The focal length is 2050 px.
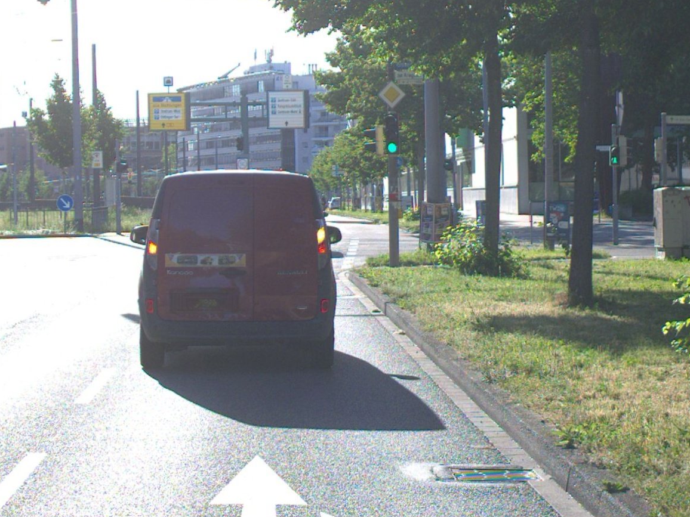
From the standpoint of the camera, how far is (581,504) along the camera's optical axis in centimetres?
1090

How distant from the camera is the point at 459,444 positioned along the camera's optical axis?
45.3 feet

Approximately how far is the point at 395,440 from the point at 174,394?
3426mm

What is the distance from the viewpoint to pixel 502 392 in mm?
15807

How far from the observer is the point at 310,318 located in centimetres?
1738

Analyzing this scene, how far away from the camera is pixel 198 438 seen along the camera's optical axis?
45.6 feet

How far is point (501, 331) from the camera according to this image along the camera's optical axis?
21309 millimetres

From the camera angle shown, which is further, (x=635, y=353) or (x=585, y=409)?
(x=635, y=353)

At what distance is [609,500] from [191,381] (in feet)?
26.7

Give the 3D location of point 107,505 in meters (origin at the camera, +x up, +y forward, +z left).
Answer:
(-1.29, 10.78, 1.25)

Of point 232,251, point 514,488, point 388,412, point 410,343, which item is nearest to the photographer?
point 514,488

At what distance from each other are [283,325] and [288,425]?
8.91 ft

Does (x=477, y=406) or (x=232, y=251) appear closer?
(x=477, y=406)

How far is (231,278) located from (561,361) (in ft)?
9.38

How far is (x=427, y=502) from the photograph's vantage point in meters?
11.0

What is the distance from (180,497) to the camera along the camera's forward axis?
1108 centimetres

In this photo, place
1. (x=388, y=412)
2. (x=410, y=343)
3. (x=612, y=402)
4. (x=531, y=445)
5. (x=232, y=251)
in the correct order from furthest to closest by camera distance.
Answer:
(x=410, y=343) → (x=232, y=251) → (x=388, y=412) → (x=612, y=402) → (x=531, y=445)

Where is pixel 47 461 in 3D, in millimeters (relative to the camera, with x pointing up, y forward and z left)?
(-1237, 12554, 1826)

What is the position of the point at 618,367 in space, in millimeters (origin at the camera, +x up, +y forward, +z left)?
(-873, 16555, -2204)

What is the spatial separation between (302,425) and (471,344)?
549 centimetres

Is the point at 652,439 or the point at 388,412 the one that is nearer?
the point at 652,439

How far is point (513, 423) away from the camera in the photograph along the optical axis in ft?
47.1

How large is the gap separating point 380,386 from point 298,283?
1.18m
